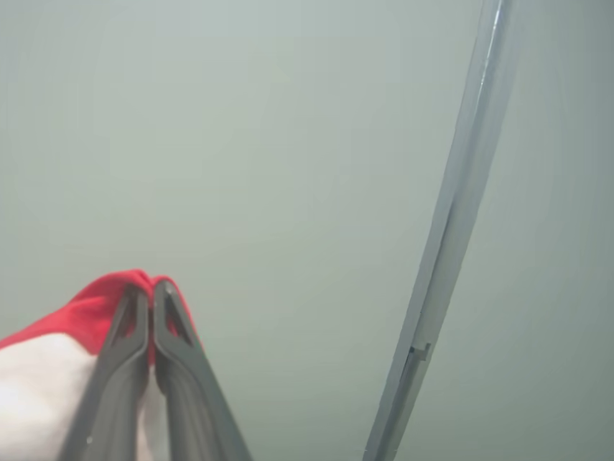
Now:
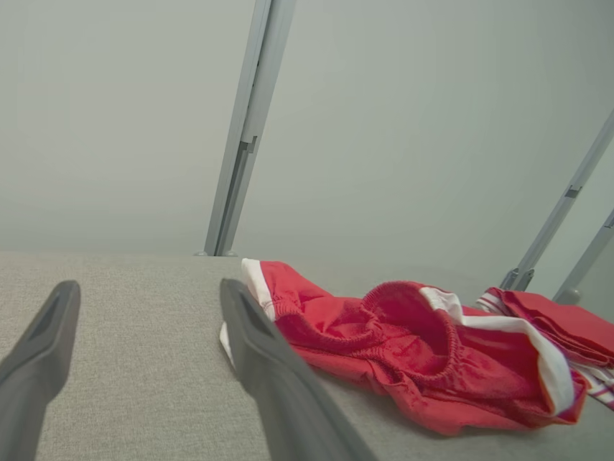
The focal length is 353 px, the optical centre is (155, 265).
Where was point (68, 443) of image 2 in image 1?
out of view
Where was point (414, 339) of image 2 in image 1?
out of view
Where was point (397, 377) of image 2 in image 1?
out of view
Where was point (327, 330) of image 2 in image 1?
out of view
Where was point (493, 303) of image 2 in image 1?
out of view
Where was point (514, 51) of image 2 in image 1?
out of view
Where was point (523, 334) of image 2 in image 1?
out of view
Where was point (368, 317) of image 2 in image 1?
out of view
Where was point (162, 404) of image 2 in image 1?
out of view
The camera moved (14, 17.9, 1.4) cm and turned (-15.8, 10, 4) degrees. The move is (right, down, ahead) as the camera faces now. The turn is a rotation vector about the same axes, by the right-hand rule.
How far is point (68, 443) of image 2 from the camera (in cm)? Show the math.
In image 1: out of view, so can't triangulate
Estimated depth ≈ 20.9 cm
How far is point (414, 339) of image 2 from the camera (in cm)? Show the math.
In image 1: out of view, so can't triangulate
Estimated depth ≈ 27.5 cm
